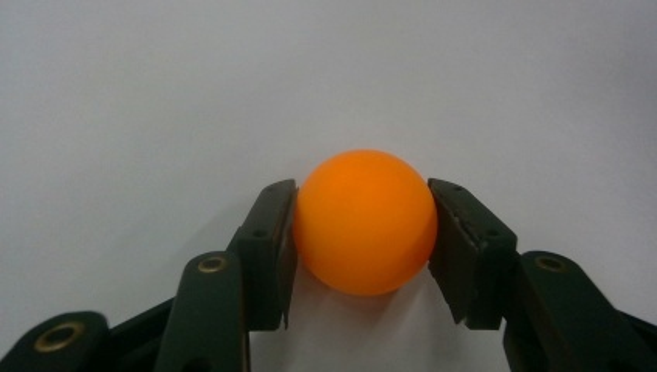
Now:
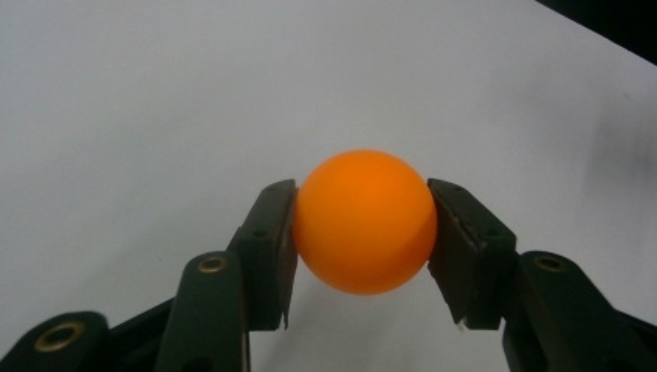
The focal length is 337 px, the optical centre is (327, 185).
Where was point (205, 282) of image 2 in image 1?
on the gripper
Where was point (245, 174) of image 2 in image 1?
[185, 243]
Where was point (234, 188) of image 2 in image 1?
[164, 270]
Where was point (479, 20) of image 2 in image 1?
out of view
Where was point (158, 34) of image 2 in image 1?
[80, 42]
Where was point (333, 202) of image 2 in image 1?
moved
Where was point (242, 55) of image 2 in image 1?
[196, 57]
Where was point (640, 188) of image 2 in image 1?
out of view
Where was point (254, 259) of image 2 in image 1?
on the gripper
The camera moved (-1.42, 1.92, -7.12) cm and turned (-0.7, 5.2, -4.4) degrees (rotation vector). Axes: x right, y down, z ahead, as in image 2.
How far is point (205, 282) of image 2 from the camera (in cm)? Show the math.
Match in image 1: it moves with the camera, so can't triangulate
Estimated depth ~ 5.7 cm
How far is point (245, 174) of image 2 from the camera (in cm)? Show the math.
Match in image 1: (185, 243)
Lens distortion: small
Without the rotation = (185, 243) rotated by (0.7, -5.2, 4.4) degrees = (144, 229)
Disparity in x = 144 - 245 = -101 px
Pixels from centre = 144 - 327 = -183 px
Depth = (focal length * move right - pixels from centre * move ahead) / disparity = (337 * (-1.42) - (-183) * (-7.12)) / (-101) = (-478.54 - 1302.96) / (-101) = -1781.5 / (-101) = 17.6 cm
